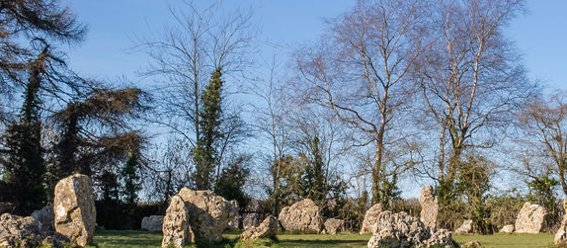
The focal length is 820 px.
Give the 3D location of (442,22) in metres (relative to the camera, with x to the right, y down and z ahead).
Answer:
(6.21, -3.97, 32.09)

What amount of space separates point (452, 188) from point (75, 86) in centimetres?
1732

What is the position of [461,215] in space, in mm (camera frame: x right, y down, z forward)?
(6227, 3206, 28477)

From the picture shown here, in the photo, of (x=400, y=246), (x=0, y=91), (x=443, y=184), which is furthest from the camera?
(x=0, y=91)

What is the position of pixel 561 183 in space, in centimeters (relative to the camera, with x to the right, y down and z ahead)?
(1071, 228, 3133)

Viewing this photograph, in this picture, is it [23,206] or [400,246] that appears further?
[23,206]

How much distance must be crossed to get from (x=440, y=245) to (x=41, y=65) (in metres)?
24.1

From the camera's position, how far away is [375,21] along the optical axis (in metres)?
31.8

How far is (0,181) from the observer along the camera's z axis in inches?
1252

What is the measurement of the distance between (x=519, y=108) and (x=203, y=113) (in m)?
12.9

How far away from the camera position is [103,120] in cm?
3551

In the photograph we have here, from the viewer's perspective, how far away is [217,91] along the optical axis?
3496cm

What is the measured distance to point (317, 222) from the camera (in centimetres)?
2609

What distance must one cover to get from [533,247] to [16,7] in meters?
25.2

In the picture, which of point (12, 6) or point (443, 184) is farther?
point (12, 6)

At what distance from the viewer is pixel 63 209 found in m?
17.1

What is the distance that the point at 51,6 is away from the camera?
36.1 metres

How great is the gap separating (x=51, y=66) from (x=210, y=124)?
24.7 feet

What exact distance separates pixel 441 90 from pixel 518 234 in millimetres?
8310

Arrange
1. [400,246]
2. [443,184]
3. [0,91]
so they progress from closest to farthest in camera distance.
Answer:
[400,246] < [443,184] < [0,91]

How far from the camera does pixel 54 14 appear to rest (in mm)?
36060

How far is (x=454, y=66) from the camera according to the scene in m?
31.8

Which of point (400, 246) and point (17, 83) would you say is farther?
point (17, 83)
